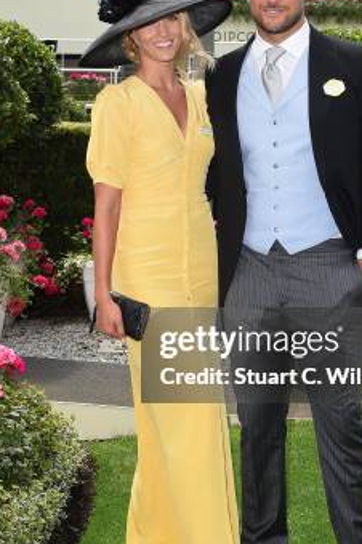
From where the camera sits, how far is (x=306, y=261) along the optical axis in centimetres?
445

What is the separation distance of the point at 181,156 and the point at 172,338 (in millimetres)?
625

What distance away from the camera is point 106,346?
9869 mm

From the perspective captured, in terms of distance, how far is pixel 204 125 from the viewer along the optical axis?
455 cm

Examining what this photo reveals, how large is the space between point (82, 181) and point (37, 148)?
47 cm

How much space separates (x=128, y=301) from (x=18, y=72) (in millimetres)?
6102

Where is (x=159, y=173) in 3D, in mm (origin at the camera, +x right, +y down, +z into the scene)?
(-74, -335, 4429)

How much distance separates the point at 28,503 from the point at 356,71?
7.63 ft

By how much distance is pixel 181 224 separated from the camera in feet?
14.6

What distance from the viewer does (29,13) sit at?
112 feet

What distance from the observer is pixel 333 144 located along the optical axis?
439 cm

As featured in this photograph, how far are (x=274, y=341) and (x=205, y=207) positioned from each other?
1.73ft

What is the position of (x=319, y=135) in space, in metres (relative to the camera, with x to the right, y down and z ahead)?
(0.47, -0.46, 4.39)

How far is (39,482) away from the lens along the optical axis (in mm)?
5789

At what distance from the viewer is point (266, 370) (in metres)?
4.62

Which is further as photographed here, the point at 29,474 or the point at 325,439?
the point at 29,474

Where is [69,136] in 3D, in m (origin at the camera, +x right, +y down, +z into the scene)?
(-0.94, -1.14, 10.99)

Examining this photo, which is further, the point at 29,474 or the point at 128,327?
the point at 29,474

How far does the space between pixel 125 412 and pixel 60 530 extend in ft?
6.94

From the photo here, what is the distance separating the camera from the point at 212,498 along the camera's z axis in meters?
4.42
